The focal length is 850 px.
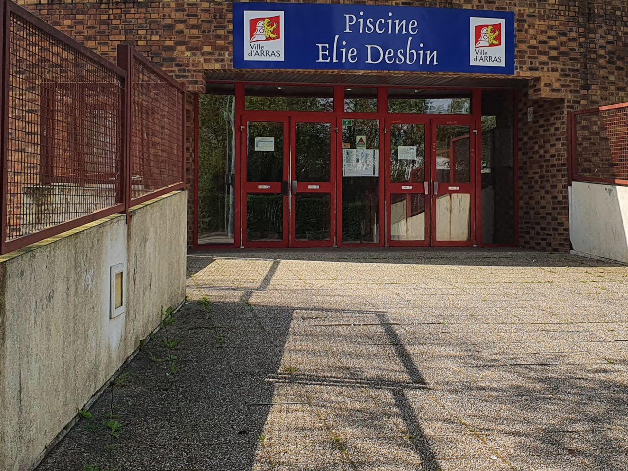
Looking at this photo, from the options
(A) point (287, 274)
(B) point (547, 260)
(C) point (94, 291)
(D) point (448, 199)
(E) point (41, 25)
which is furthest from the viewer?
(D) point (448, 199)

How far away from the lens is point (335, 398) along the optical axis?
500 cm

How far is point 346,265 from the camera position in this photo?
39.2 feet

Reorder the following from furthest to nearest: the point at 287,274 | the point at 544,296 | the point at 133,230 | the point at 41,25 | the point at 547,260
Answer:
the point at 547,260 > the point at 287,274 > the point at 544,296 > the point at 133,230 > the point at 41,25

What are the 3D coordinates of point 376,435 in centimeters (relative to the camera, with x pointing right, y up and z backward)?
(32, -100, -434)

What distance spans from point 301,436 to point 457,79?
33.8ft

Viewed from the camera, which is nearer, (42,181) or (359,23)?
(42,181)

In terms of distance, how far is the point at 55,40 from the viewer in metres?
4.22

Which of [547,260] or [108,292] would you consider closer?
[108,292]

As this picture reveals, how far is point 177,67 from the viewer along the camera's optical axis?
13.0 m

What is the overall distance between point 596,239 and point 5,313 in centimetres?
1106

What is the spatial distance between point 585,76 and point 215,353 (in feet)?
31.8

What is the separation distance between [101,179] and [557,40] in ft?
33.1

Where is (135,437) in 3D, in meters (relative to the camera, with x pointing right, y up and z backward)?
(-0.88, -1.00, -4.27)

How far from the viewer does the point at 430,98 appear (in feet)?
49.3

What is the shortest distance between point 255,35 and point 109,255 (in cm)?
824

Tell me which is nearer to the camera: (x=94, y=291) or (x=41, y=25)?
(x=41, y=25)

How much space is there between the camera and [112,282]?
5.29 m

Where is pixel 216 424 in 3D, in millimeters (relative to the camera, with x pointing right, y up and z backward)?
(-508, -984, -4506)

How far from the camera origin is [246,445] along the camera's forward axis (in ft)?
13.7

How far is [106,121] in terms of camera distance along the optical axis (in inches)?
216

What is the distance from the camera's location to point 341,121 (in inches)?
576

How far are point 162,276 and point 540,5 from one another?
8895mm
